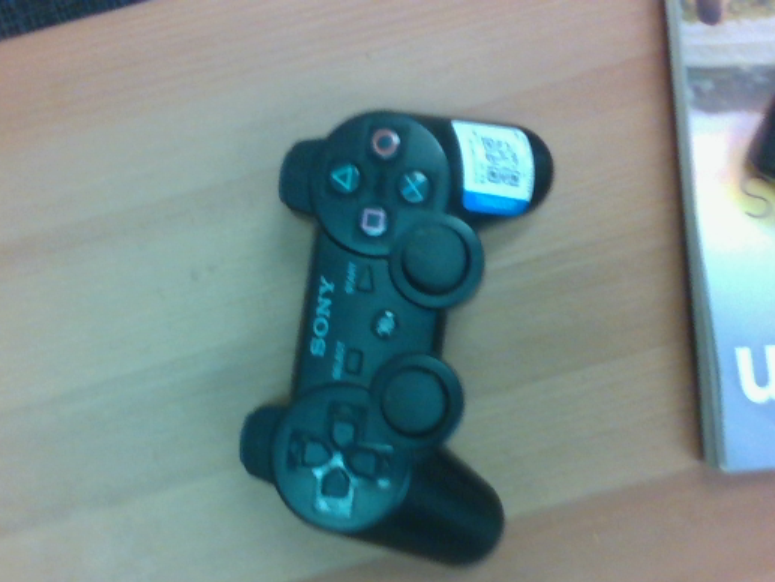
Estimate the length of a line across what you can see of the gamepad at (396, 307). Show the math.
Physical size ≈ 13.6 cm
Opposite edges: (364, 539), (423, 117)
Size in the image = √((423 − 364)² + (539 − 117)²) = 426 px
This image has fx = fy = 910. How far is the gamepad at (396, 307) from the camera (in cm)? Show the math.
Depth = focal length × physical size ÷ size in the image = 910 × 13.6 ÷ 426 = 29.1 cm
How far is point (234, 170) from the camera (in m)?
0.331
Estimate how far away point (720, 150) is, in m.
0.324
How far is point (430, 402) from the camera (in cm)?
28.5
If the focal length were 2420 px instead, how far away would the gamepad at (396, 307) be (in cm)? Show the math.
Depth = focal length × physical size ÷ size in the image = 2420 × 13.6 ÷ 426 = 77.3 cm
